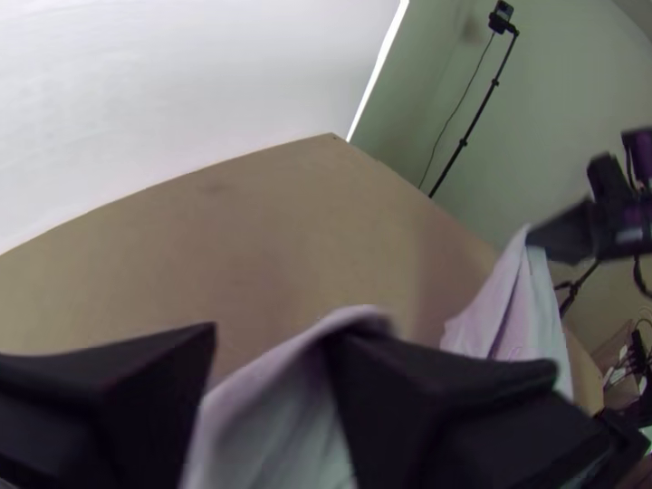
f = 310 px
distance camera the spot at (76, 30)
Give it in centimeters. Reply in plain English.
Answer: The z-distance from the camera to the spot at (76, 30) is 14.3 cm.
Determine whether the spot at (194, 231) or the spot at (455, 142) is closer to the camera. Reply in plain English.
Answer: Comparing the spot at (194, 231) with the spot at (455, 142), the nearer to the camera is the spot at (194, 231).
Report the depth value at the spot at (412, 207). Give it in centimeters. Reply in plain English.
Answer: Along the camera's viewing axis, the spot at (412, 207) is 47.0 cm out.
